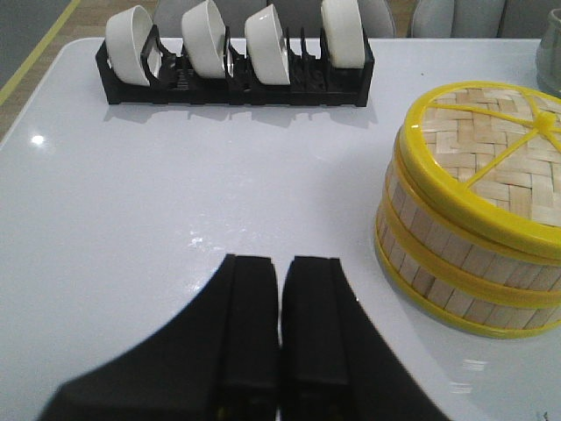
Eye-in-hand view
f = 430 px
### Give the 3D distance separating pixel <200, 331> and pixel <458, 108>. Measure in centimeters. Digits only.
38.5

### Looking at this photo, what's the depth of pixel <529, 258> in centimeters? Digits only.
32.9

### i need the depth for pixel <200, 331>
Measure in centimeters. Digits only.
8.0

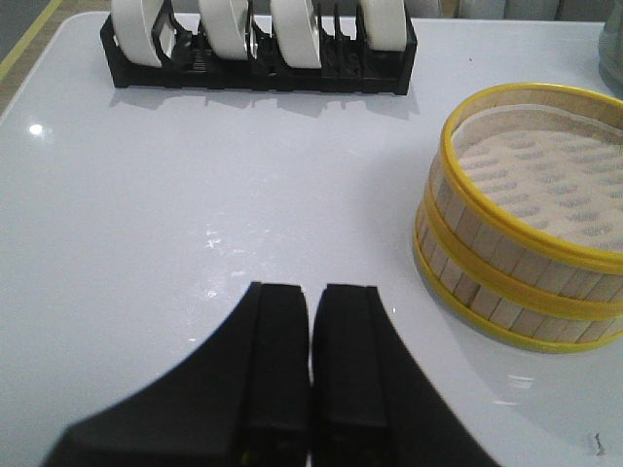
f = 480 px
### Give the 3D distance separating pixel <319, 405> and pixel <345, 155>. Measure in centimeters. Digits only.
50.8

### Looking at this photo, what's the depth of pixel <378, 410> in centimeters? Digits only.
7.5

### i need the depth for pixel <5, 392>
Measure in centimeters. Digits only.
37.2

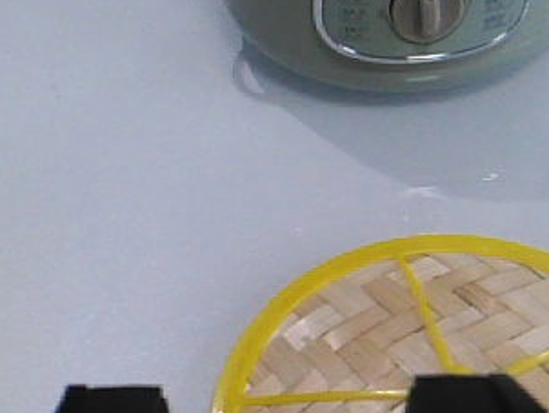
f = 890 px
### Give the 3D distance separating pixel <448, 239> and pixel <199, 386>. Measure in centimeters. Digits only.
14.8

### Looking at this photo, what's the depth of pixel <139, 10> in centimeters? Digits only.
66.0

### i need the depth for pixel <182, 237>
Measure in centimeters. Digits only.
50.4

